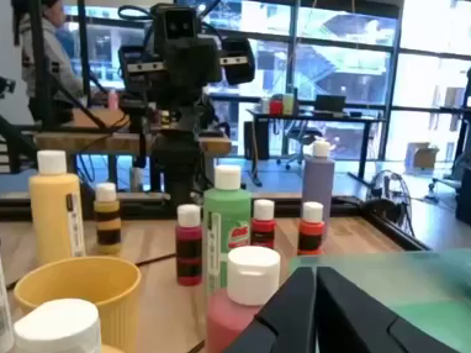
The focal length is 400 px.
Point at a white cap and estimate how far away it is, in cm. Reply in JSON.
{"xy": [253, 261], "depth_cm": 20.1}
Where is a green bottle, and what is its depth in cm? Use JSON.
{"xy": [228, 199], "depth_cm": 40.9}
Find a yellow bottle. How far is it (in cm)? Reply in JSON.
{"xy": [56, 203], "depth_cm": 43.0}
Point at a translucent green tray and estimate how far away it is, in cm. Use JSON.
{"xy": [461, 295], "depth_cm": 50.8}
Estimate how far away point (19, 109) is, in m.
1.80
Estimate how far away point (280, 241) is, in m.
0.67
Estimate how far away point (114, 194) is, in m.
0.56
